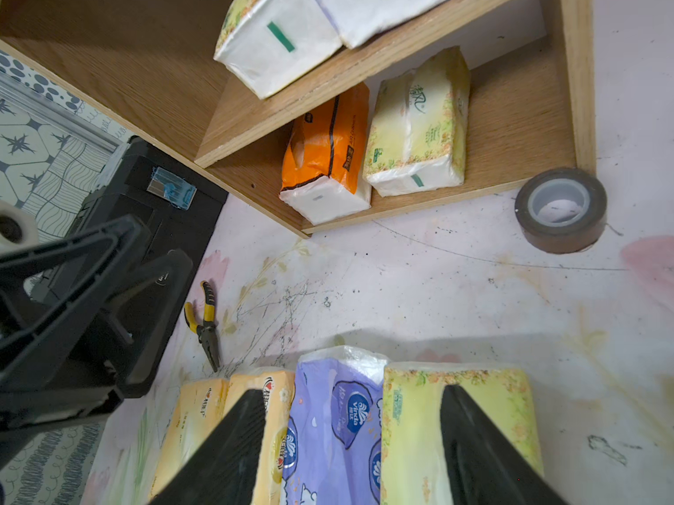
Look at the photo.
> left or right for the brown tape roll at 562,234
Right.
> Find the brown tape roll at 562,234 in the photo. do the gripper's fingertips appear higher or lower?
Lower.
